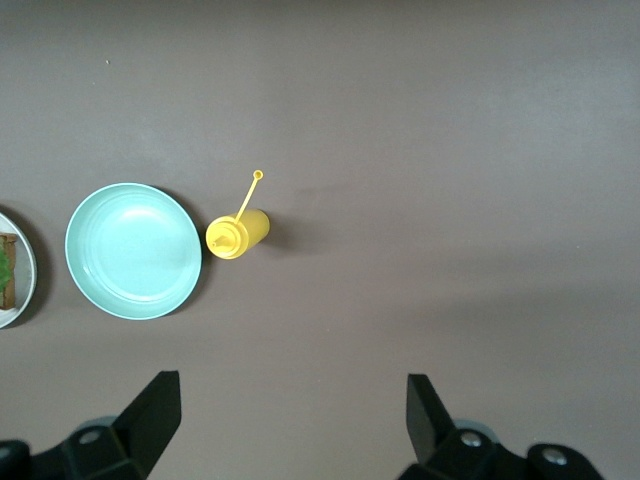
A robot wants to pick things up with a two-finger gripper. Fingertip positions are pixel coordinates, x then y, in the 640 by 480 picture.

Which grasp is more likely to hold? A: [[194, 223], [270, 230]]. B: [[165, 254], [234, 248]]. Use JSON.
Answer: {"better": "A", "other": "finger_hits_object"}

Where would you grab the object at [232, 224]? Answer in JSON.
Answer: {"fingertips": [[223, 197], [245, 272]]}

